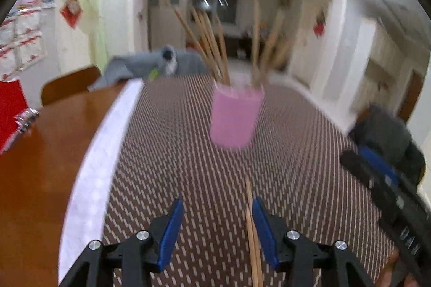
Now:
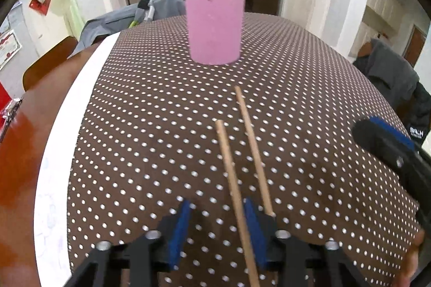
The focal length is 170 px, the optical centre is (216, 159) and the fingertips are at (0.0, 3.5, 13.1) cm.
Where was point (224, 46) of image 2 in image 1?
[238, 137]
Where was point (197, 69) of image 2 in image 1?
[214, 151]
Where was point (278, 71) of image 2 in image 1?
[282, 163]
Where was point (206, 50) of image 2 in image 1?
[224, 137]
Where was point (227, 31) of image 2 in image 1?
[245, 127]
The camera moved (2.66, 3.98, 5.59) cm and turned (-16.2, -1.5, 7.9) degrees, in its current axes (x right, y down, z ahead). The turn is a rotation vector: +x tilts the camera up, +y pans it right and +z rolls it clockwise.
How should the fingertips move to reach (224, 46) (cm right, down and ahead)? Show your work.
Match in image 1: (238, 137)
Lens distortion: too large to triangulate
Depth by eye: about 19.2 cm
Right of the camera: about 1.0 cm
Down from the camera: about -15.2 cm
Offset = (right, down, depth) - fingertips = (1.0, -15.2, 19.2) - (0.0, 3.5, 13.1) = (1.0, -18.7, 6.1) cm
Between the fingers? no
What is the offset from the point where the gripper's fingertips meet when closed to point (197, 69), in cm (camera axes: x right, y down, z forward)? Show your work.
Match in image 1: (214, 151)
Lens distortion: too large to triangulate
Depth by eye: about 21.0 cm
Right of the camera: about -2.7 cm
Down from the camera: about -12.4 cm
Offset = (right, down, depth) - fingertips = (-2.7, -12.4, 21.0) - (0.0, 3.5, 13.1) = (-2.7, -15.9, 7.9) cm
Between the fingers? no
